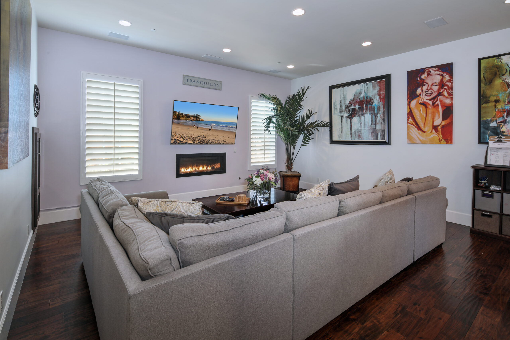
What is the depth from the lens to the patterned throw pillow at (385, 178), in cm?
307.0
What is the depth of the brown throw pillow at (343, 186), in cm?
251.4
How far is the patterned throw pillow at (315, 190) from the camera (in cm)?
242.2
